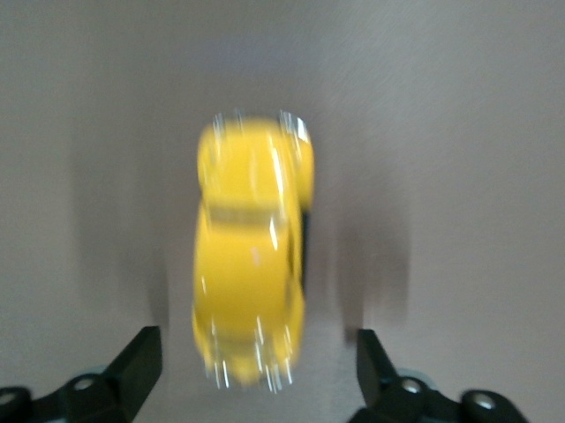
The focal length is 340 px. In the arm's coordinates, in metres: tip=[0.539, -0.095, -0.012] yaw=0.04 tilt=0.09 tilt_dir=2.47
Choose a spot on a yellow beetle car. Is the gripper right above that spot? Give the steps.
Yellow beetle car: pixel (256, 160)
Spot straight below the gripper: (262, 336)
Gap right in the picture ≈ 0.004 m
Gap up in the picture ≈ 0.080 m
Picture right, in the arm's axes = (cos(yaw), sin(yaw)) = (cos(0.04), sin(0.04)) = (0.999, 0.040)
Picture up, in the arm's axes = (-sin(yaw), cos(yaw)) = (-0.040, 0.999)
Move = gap right × picture right + gap up × picture up = 0.004 × (0.999, 0.040) + 0.080 × (-0.040, 0.999) = (0.001, 0.080) m
Target = tip + move = (0.539, -0.095) + (0.001, 0.080) = (0.540, -0.015) m
Distance to move = √(0.001² + 0.080²) = 0.080 m
Lined up (within 0.02 m)? 0.080 ≥ 0.02, so no
